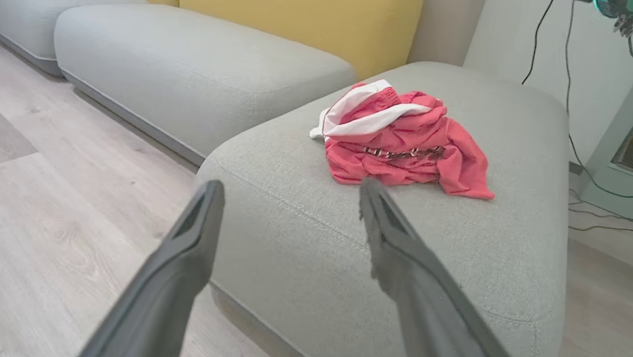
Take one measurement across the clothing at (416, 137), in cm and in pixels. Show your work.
True size ~ 22.7 cm
Opposite edges: (317, 126), (476, 144)
Size in the image = sqrt((476 - 317)**2 + (144 - 126)**2) = 160 px
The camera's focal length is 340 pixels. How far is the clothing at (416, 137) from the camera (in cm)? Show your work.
Depth = focal length * true size / size in the image = 340 * 22.7 / 160 = 48.2 cm
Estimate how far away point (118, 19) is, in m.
1.25
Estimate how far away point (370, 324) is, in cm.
42.4
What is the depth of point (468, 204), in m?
0.48
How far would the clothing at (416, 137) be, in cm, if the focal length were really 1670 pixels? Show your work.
Depth = focal length * true size / size in the image = 1670 * 22.7 / 160 = 236.9 cm
